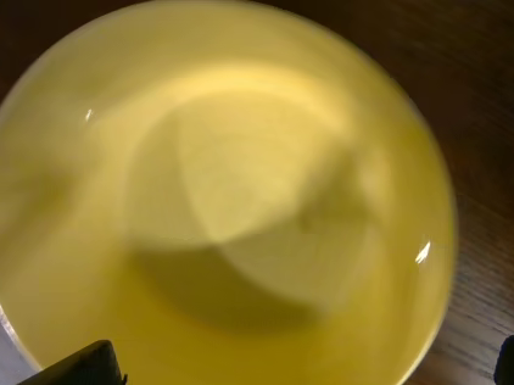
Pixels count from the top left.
Q: Determine how far the end effector tips are from the yellow bowl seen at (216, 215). Report lengths in mm. No need to be exact. Format: JSON
A: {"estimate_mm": 69}
